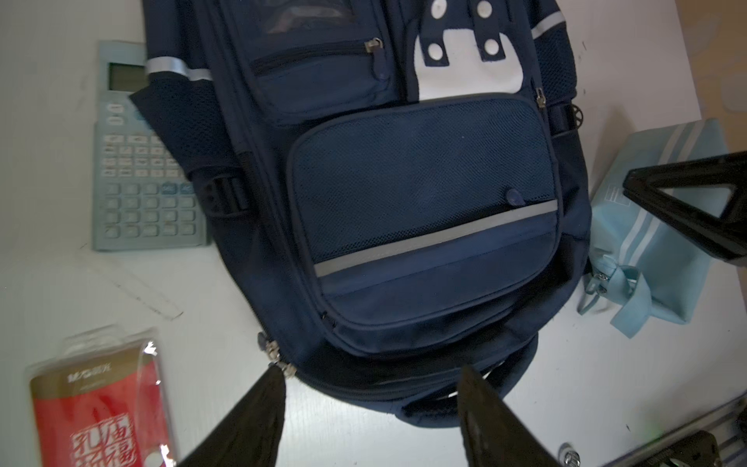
If the calculator gets towed away from the middle of the image, which side goes last, left or right?
right
If the left half of the photo were blacked out, could you still see the red booklet?
no
Which way should the calculator be pushed to move it toward the middle of the photo, right or left?
right
Does hugging the left side of the frame give more or less clearance from the red booklet than hugging the right side?
less
